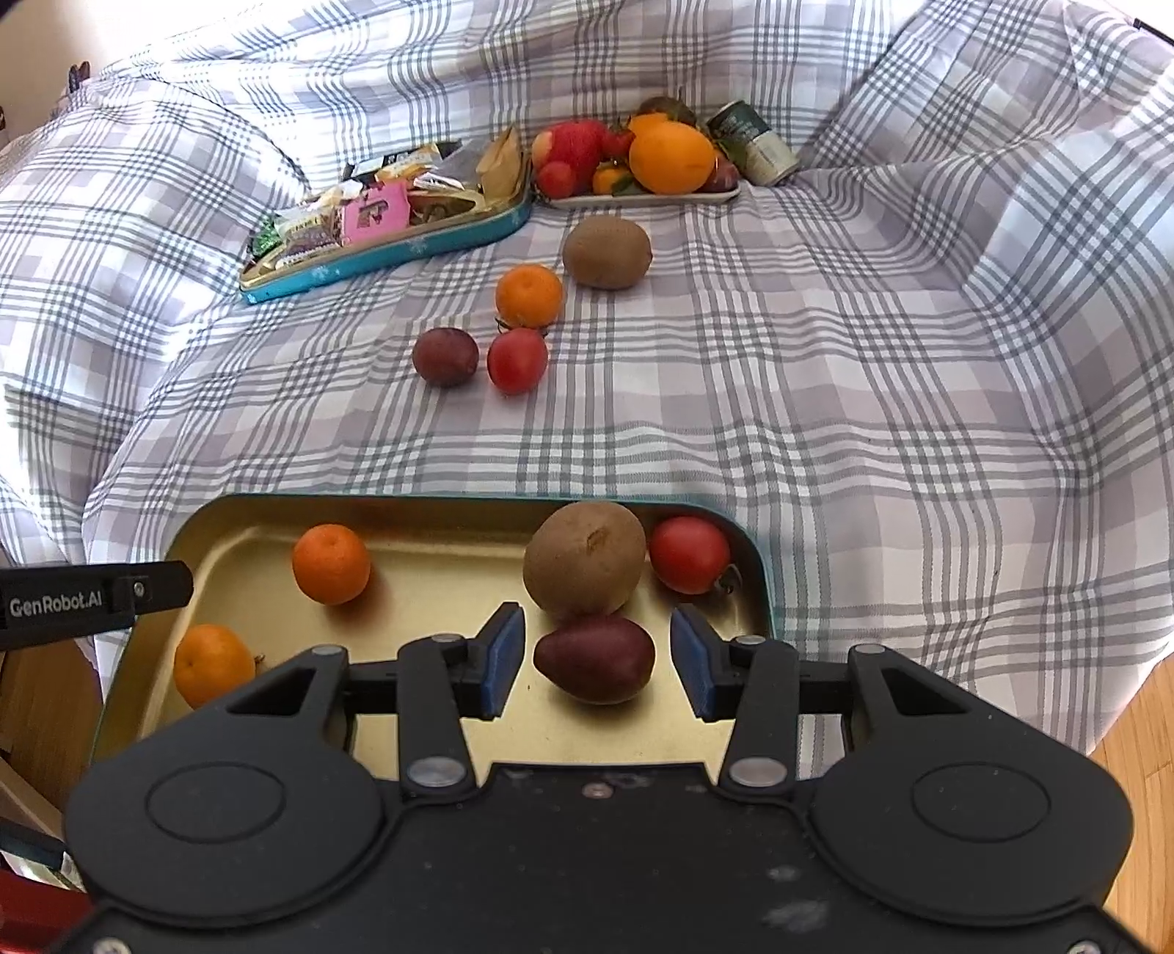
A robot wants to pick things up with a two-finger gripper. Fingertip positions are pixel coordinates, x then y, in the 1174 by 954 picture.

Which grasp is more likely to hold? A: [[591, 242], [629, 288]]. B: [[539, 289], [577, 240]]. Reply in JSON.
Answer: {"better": "A", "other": "slips"}

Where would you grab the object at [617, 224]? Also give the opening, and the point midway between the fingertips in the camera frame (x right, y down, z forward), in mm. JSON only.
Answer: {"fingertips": [[556, 265], [661, 263]], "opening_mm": 73, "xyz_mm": [5, -148, 355]}

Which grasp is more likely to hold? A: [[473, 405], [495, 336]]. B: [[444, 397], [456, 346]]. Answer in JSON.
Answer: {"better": "B", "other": "slips"}

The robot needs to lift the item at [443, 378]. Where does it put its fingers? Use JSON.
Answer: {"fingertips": [[399, 409], [503, 338]]}

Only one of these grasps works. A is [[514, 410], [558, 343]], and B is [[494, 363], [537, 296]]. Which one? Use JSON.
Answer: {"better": "A", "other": "finger_hits_object"}

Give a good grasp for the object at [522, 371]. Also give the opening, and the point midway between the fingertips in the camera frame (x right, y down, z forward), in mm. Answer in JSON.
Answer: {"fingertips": [[494, 420], [548, 332]], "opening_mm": 76, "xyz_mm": [-44, -61, 303]}

